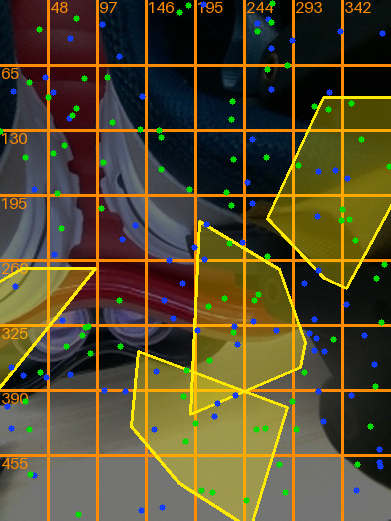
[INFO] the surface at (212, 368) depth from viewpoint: 456 mm.
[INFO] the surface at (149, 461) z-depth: 412 mm.
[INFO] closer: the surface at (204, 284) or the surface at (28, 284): The surface at (28, 284).
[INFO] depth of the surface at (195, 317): 158 mm.
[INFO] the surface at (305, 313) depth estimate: 65 mm.
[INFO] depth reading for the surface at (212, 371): 455 mm.
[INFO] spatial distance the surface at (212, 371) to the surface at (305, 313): 411 mm.
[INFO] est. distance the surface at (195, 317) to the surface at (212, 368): 318 mm.
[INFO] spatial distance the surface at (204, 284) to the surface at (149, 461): 332 mm.
